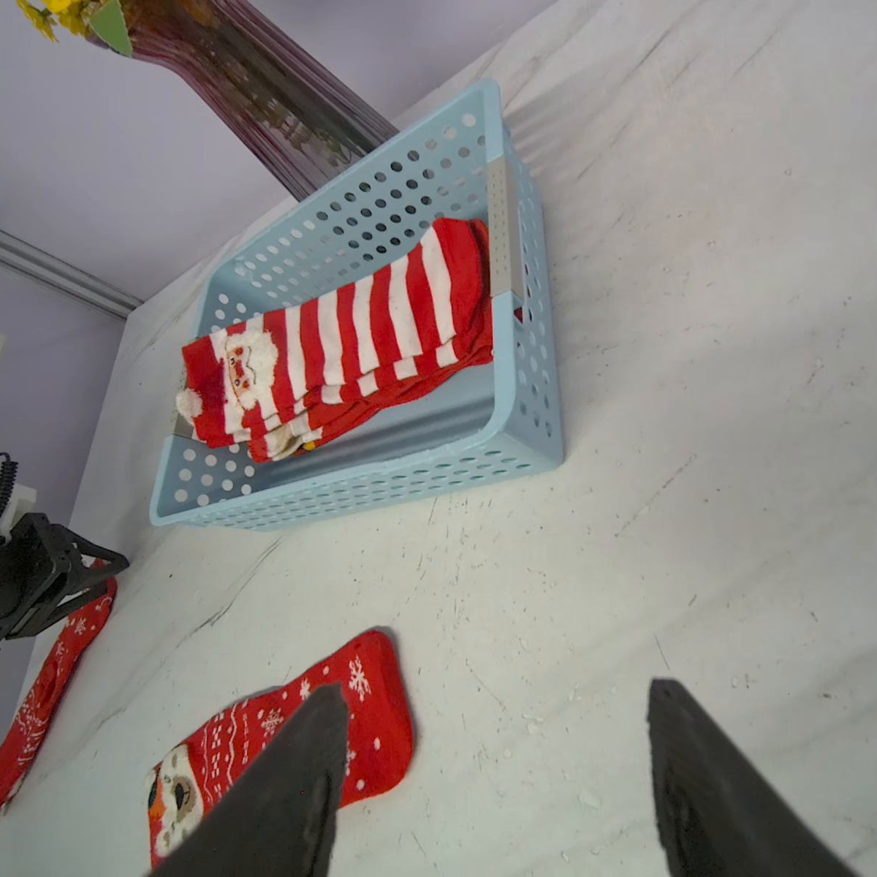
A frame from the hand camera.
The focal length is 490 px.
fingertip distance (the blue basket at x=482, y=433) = 123mm
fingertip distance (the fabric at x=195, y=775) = 367mm
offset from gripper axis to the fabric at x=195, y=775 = 208mm to the left, then 267mm down
